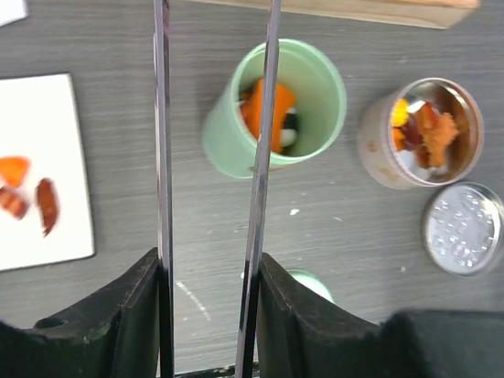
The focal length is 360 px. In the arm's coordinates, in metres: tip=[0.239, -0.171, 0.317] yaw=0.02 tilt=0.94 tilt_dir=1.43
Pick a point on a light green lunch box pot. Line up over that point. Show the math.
Light green lunch box pot: at (226, 133)
Where the gripper would land: (158, 239)
Error right in the image ≈ 0.055 m
Error up in the image ≈ 0.107 m
Image right, in the arm's axes = (cos(yaw), sin(yaw)) = (cos(0.02), sin(0.02)) = (1.000, 0.020)
Image up, in the arm's axes = (-sin(yaw), cos(yaw)) = (-0.020, 1.000)
Move = error right · image right + error up · image up = 0.055 · (1.000, 0.020) + 0.107 · (-0.020, 1.000) = (0.053, 0.108) m
New position = tip + move = (0.239, -0.171) + (0.053, 0.108) = (0.292, -0.063) m
Length of the move = √(0.053² + 0.108²) = 0.120 m
Lined up before moving (within 0.02 m)? 0.120 ≥ 0.02, so no
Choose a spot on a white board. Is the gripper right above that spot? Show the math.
White board: at (2, 115)
Where the gripper would land: (158, 239)
Error right in the image ≈ -0.177 m
Error up in the image ≈ 0.139 m
Image right, in the arm's axes = (cos(yaw), sin(yaw)) = (cos(0.02), sin(0.02)) = (1.000, 0.020)
Image up, in the arm's axes = (-sin(yaw), cos(yaw)) = (-0.020, 1.000)
Move = error right · image right + error up · image up = -0.177 · (1.000, 0.020) + 0.139 · (-0.020, 1.000) = (-0.180, 0.135) m
New position = tip + move = (0.239, -0.171) + (-0.180, 0.135) = (0.059, -0.036) m
Length of the move = √((-0.180)² + 0.135²) = 0.225 m
Lined up (within 0.02 m)? 0.225 ≥ 0.02, so no
